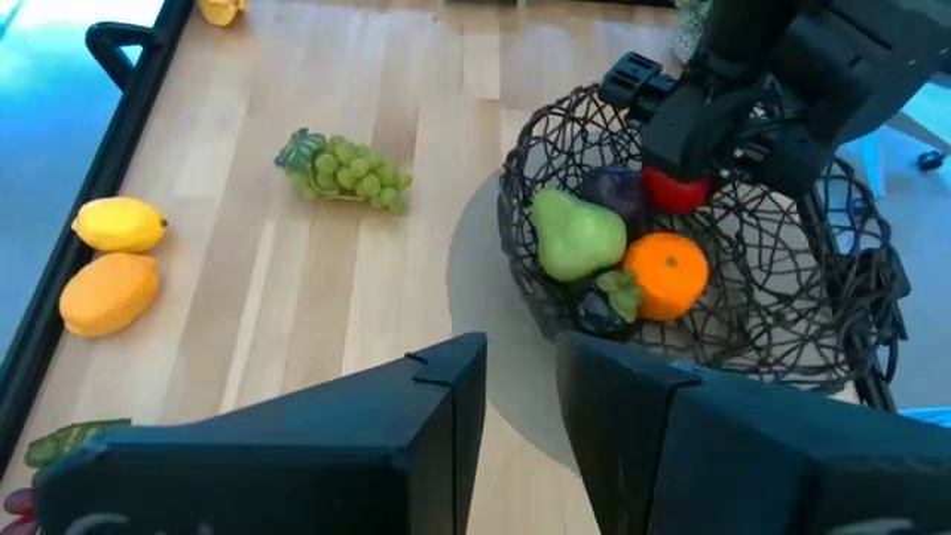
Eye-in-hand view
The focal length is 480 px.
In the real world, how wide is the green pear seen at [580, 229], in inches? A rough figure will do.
Maybe 3 inches.
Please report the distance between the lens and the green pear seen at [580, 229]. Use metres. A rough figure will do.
Around 0.40 metres.
